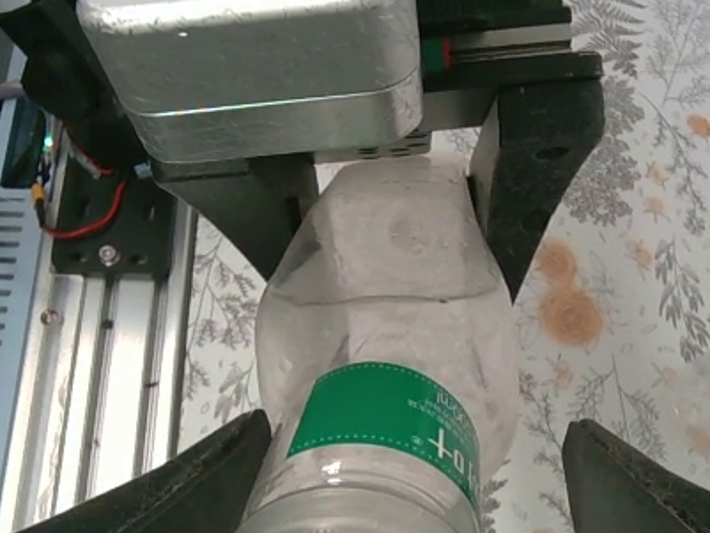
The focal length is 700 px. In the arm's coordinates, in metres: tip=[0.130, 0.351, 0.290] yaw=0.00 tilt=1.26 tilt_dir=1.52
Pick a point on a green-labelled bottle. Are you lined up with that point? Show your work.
Green-labelled bottle: at (385, 301)
Where the gripper would land, going straight down: (414, 432)
Error right in the image ≈ -0.008 m
Error up in the image ≈ 0.025 m
Image right, in the arm's axes = (cos(yaw), sin(yaw)) = (cos(0.00), sin(0.00)) = (1.000, 0.000)
Image up, in the arm's axes = (-sin(yaw), cos(yaw)) = (0.000, 1.000)
Move = error right * image right + error up * image up = -0.008 * (1.000, 0.000) + 0.025 * (0.000, 1.000) = (-0.008, 0.025) m
Target = tip + move = (0.130, 0.351) + (-0.008, 0.025) = (0.122, 0.376) m
Length of the move = sqrt((-0.008)^2 + 0.025^2) = 0.026 m
Lined up (within 0.02 m)? 0.026 >= 0.02, so no
